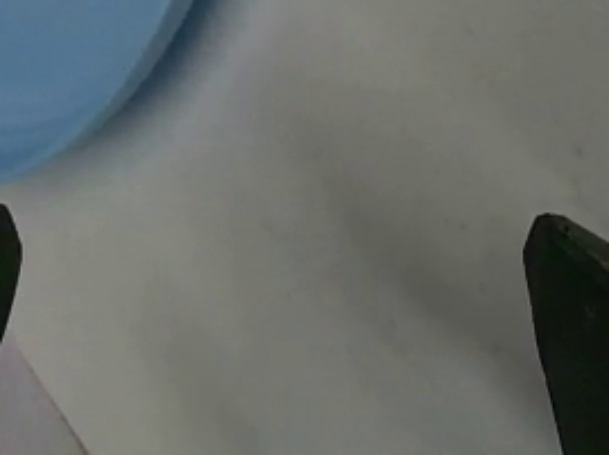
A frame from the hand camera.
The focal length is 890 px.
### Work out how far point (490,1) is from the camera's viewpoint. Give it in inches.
Looks like 6.9 in.

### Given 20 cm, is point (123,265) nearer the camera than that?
nope

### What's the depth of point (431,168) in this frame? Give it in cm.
It's about 18.9 cm away.

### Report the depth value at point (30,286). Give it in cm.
27.2 cm.

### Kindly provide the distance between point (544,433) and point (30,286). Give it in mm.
Approximately 161 mm.

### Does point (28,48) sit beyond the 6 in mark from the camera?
yep

